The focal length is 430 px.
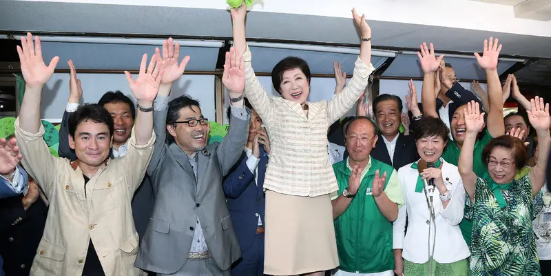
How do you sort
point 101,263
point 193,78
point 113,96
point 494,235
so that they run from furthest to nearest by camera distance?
point 193,78
point 113,96
point 494,235
point 101,263

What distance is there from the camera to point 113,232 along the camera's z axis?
222 cm

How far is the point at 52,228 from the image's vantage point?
7.19 ft

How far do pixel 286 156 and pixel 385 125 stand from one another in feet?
4.77

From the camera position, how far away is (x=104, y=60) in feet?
12.3

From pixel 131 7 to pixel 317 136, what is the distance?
67.3 inches

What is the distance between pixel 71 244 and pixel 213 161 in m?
0.83

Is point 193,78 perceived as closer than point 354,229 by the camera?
No

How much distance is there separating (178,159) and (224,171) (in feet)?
0.91

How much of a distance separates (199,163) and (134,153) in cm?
36

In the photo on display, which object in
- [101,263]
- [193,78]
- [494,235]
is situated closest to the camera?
[101,263]

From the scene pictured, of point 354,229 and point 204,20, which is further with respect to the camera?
point 204,20

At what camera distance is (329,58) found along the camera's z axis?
14.0 ft

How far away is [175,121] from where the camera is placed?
2.53 metres

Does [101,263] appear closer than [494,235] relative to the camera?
Yes

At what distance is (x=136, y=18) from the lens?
3264mm

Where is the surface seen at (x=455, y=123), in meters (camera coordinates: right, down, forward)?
(1.37, -0.11, 3.27)

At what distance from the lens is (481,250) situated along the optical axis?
2.68m

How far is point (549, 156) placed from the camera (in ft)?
7.70

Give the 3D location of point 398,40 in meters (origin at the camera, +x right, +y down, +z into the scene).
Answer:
(1.19, -0.95, 4.17)

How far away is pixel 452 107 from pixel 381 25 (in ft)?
3.16

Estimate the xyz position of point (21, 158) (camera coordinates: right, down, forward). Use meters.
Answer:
(-1.22, 0.10, 2.06)

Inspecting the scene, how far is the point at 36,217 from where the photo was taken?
8.82 ft
